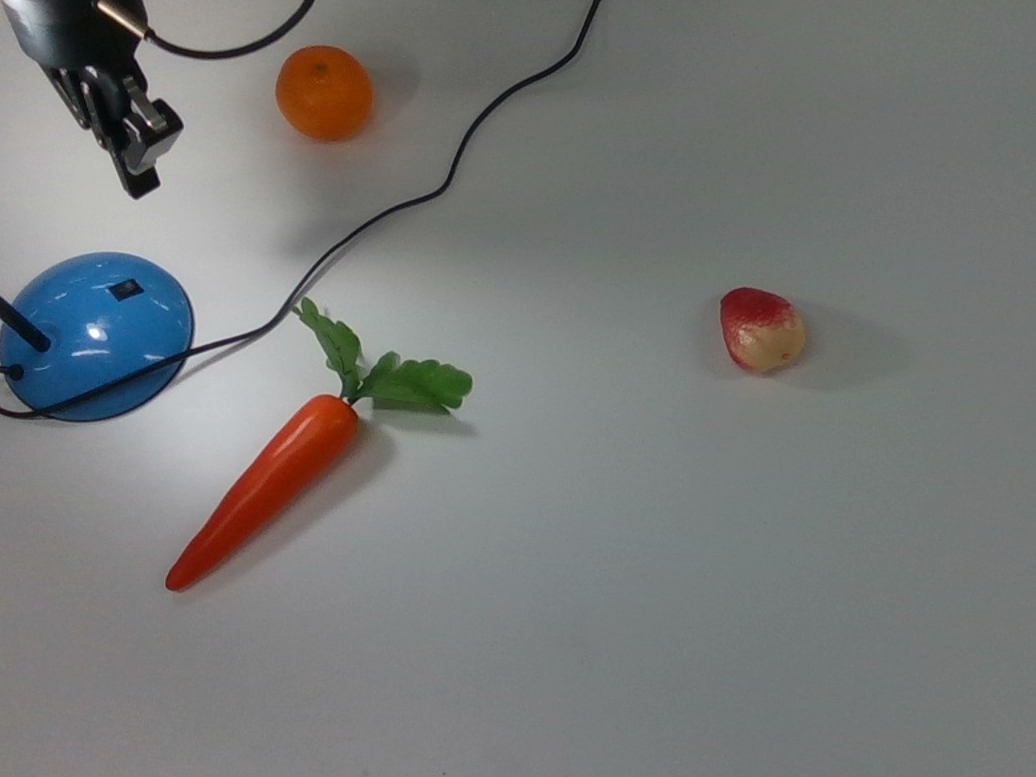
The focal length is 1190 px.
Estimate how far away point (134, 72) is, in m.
0.715
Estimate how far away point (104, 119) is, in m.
0.741
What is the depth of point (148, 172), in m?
0.799
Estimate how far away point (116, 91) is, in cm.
71.3
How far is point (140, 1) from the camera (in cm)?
70.4
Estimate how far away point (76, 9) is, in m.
0.665
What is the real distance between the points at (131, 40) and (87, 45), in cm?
2.6
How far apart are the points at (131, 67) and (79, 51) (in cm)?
3.3
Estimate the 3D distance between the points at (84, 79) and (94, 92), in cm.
1.8
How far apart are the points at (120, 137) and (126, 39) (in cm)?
8.4
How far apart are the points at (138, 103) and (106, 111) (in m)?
0.031
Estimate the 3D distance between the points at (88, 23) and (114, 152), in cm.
12.2
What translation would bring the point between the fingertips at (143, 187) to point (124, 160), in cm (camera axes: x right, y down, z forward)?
0.5, -1.1, -4.3
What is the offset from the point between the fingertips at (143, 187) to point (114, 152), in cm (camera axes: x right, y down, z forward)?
-0.2, -1.6, -4.2
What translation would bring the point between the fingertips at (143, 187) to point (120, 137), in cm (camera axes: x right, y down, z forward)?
0.9, -2.3, -5.8
